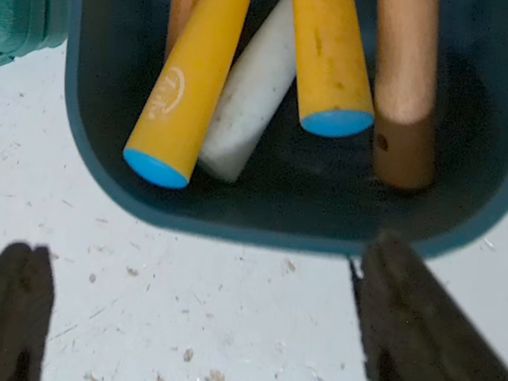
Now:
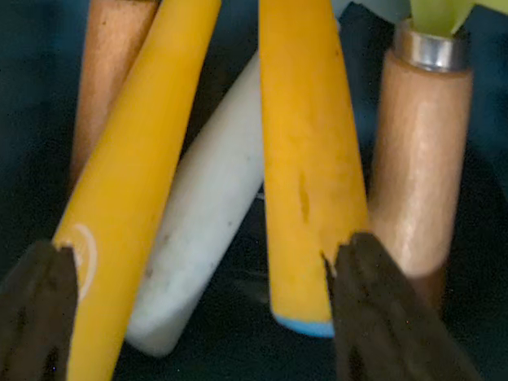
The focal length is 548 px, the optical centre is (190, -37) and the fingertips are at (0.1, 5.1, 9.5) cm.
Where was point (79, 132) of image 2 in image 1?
[171, 32]
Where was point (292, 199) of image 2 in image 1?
[310, 43]
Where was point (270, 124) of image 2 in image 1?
[297, 5]
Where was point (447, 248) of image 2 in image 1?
[430, 103]
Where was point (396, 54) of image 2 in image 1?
out of view
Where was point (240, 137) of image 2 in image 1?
[281, 32]
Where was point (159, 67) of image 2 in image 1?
out of view
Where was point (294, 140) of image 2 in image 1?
[311, 9]
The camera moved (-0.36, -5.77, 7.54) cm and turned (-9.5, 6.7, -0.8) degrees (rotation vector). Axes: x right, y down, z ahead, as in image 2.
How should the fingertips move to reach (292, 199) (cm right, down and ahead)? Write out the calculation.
Match in image 1: (310, 43)
Lens distortion: small
With the camera's turn undone = (310, 43) rotated by (9.5, -6.7, 0.8) degrees = (243, -48)
Shift in y = -48 - 199 = -247 px
Pixels from centre = -48 - (-37) = -11 px
Depth = (focal length * move down - pixels from centre * move ahead) / shift = (548 * (-5.77) - (-11) * 7.54) / (-247) = (-3161.96 - (-82.94)) / (-247) = -3079.02 / (-247) = 12.5 cm
Right of the camera ~ 2.3 cm
Down from the camera ~ 5.0 cm
Offset = (right, down, depth) - fingertips = (2.3, 5.0, 12.5) - (0.1, 5.1, 9.5) = (2.2, -0.1, 3.0) cm
If I closed now, would that point be between the fingertips? no
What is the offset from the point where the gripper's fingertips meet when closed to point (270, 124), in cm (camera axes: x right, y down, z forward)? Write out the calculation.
Match in image 1: (297, 5)
Lens distortion: small
With the camera's turn undone = (297, 5) rotated by (9.5, -6.7, 0.8) degrees = (232, -85)
Shift in y = -85 - 124 = -209 px
Pixels from centre = -85 - (-37) = -48 px
Depth = (focal length * move down - pixels from centre * move ahead) / shift = (548 * (-5.77) - (-48) * 7.54) / (-209) = (-3161.96 - (-361.92)) / (-209) = -2800.04 / (-209) = 13.4 cm
Right of the camera ~ 2.0 cm
Down from the camera ~ 3.7 cm
Offset = (right, down, depth) - fingertips = (2.0, 3.7, 13.4) - (0.1, 5.1, 9.5) = (1.9, -1.4, 3.9) cm
If I closed now, would that point be between the fingertips? no
